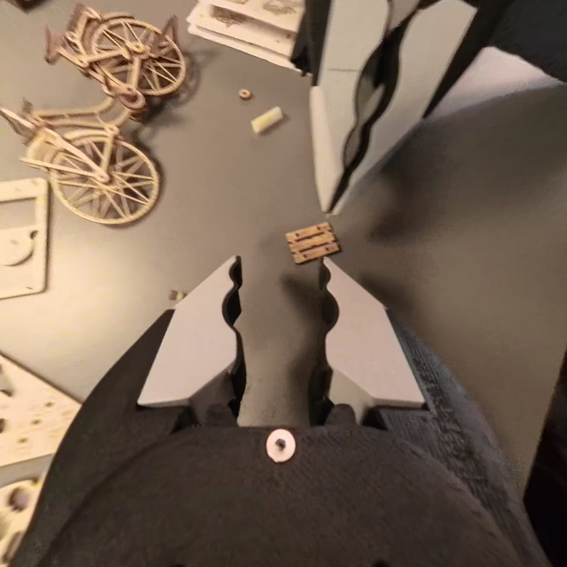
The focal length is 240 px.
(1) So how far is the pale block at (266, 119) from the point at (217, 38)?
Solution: 10.9 cm
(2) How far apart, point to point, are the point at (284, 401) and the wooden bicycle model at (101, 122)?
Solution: 24.3 cm
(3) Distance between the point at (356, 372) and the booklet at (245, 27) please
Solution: 31.3 cm
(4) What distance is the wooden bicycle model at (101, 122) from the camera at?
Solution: 17.8 cm
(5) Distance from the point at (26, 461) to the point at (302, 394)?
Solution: 17.2 cm
